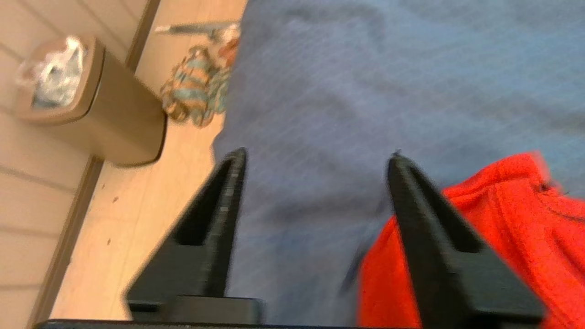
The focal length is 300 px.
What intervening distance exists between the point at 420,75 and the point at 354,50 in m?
0.04

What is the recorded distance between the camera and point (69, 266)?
0.88m

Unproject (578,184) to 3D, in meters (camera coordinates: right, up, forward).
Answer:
(0.131, -0.008, 0.133)

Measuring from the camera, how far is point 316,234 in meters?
0.14

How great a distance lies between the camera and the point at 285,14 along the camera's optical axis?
0.20m

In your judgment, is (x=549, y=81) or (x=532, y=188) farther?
(x=549, y=81)

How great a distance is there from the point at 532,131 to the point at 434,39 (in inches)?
2.80

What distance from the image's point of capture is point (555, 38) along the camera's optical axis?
16.0cm

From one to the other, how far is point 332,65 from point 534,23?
0.381ft

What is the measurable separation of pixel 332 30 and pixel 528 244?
5.79 inches

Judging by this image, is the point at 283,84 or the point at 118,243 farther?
the point at 118,243

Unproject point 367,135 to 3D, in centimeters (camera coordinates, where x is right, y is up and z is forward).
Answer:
(4.0, 1.7, 15.6)

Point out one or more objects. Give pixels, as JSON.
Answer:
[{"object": "tan bin", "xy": [87, 105]}]

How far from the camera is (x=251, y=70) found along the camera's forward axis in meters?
0.19

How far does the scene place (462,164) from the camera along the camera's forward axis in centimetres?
14.2

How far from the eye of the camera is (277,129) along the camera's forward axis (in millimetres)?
174

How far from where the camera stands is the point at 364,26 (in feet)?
0.58
